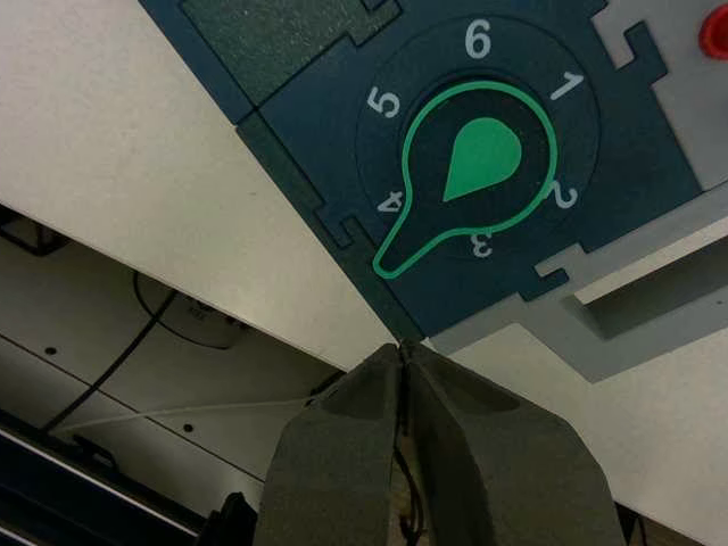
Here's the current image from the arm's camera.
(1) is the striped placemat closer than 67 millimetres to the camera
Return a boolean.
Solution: striped placemat not found
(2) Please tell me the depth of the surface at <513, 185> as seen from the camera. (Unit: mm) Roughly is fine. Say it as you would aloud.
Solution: one hundred thirty-four millimetres
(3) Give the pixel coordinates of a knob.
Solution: <479, 160>
